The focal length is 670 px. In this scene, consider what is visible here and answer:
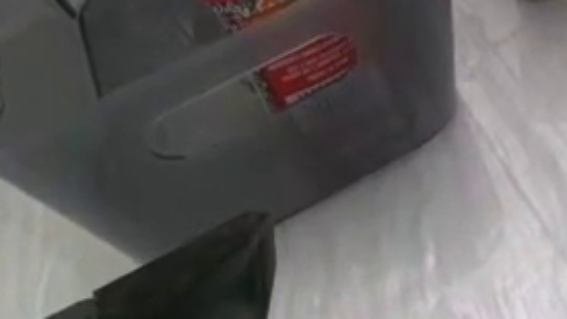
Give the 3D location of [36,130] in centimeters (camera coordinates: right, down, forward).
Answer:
(-5.5, -0.7, 16.9)

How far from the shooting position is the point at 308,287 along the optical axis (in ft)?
0.704

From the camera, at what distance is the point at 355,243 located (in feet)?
0.714

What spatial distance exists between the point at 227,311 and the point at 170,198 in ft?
0.363

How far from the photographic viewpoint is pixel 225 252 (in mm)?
93

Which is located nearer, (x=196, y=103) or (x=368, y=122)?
(x=196, y=103)

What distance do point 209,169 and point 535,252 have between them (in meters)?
0.098

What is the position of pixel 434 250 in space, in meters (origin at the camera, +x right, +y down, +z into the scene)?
(0.047, 0.028, 0.206)

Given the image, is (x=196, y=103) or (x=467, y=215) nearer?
(x=196, y=103)

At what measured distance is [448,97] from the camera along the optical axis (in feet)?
0.726

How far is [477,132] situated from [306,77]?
75 millimetres

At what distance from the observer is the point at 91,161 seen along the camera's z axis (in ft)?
0.586

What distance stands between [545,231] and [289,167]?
8.1cm

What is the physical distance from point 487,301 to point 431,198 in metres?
0.041

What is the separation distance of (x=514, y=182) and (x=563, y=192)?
0.016 m

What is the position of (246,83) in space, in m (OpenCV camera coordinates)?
(-0.009, -0.020, 0.177)

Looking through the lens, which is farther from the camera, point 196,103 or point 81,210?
point 81,210

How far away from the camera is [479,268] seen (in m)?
0.197

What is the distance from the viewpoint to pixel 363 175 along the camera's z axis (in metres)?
0.227

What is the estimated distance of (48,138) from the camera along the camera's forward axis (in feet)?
0.555

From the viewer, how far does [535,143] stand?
0.215m
